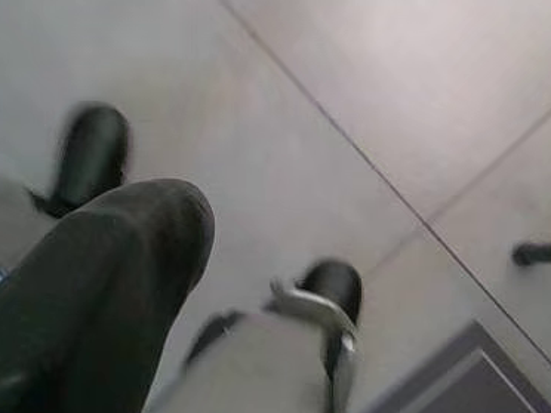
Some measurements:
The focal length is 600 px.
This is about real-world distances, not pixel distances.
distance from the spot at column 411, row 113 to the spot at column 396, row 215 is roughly 11 cm
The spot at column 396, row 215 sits 61 cm from the camera.
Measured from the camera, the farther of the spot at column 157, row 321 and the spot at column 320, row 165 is the spot at column 320, row 165.
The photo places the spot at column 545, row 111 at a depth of 58 cm.
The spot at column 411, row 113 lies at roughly 60 cm from the camera.
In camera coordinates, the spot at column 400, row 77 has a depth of 60 cm.
